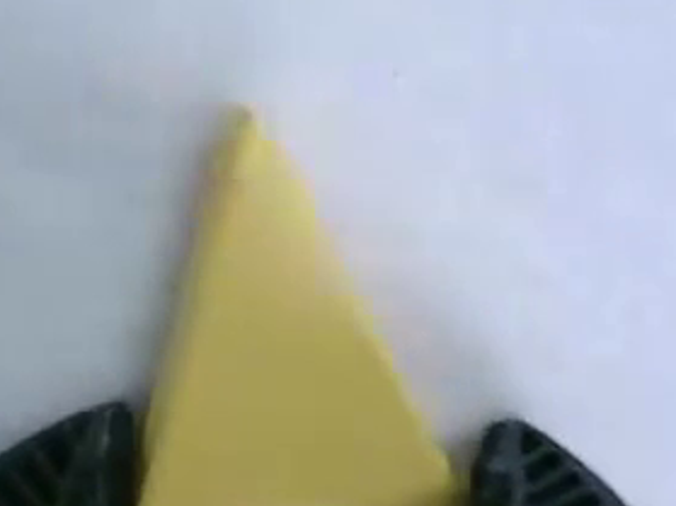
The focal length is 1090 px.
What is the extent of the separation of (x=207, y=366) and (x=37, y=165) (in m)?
0.03

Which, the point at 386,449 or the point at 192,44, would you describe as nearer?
the point at 192,44

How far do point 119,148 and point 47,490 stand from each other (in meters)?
0.03

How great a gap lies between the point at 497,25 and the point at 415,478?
0.05m

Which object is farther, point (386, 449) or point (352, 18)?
point (386, 449)

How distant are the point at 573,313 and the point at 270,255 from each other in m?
0.03

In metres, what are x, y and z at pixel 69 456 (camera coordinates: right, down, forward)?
(-0.028, 0.021, 0.111)

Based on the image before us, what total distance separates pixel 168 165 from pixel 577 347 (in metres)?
0.05

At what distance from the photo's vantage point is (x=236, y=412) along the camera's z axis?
0.12m

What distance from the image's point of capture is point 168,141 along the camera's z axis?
106 mm

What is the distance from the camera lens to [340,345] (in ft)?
0.38

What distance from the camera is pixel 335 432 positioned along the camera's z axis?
0.398ft

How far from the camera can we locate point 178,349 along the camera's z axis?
0.12 metres

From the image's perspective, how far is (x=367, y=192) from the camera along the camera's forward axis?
4.36 inches

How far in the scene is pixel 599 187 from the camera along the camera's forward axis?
0.11 m

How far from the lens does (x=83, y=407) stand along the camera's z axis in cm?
11.8

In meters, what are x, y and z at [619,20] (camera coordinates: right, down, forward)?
(0.026, -0.022, 0.105)

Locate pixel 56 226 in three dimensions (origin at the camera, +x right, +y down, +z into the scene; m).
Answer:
(-0.028, -0.003, 0.108)

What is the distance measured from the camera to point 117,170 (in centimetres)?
10.6

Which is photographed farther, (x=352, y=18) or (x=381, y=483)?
(x=381, y=483)
